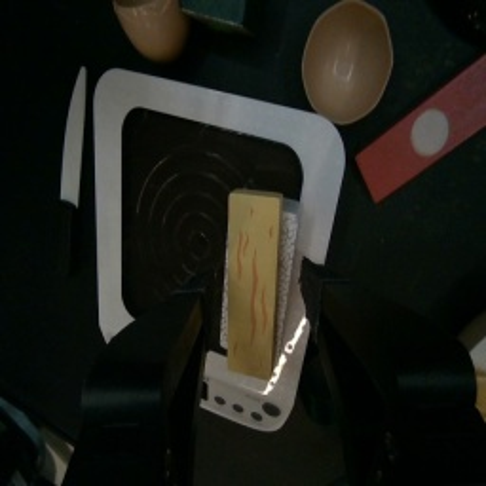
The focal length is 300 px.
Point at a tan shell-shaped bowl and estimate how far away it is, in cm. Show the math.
Location: (348, 54)
Opposite edges: (307, 48), (388, 75)
Size in pixels = √((388 − 307)² + (75 − 48)²) = 85 px
Real size ≈ 4.2 cm
Distance from the camera = focal length × real size / size in pixels = 300 × 4.2 / 85 = 14.8 cm
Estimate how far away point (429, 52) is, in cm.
15.8
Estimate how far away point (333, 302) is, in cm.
10.7
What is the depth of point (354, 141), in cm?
17.8
